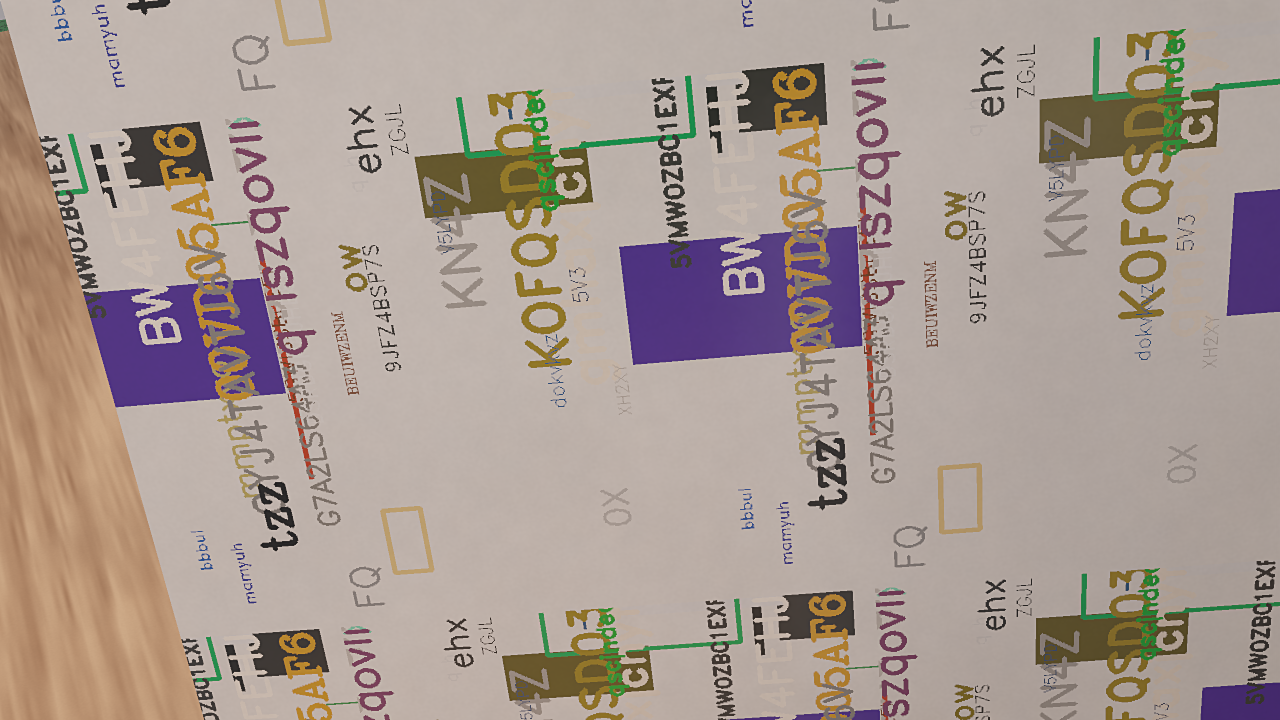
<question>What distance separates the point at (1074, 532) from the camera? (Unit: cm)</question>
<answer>Approximately 26.7 cm</answer>
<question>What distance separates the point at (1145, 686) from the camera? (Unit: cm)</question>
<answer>Approximately 28.1 cm</answer>
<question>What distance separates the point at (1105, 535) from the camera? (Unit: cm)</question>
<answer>Approximately 26.7 cm</answer>
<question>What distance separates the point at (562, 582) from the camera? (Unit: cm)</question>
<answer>Approximately 27.4 cm</answer>
